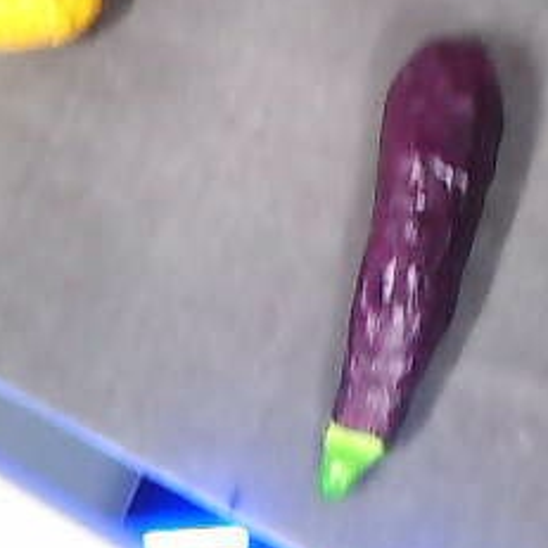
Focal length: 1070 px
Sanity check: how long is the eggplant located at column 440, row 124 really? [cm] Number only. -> 14.8
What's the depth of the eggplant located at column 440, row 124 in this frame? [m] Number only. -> 0.365
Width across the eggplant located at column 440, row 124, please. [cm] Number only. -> 3.5
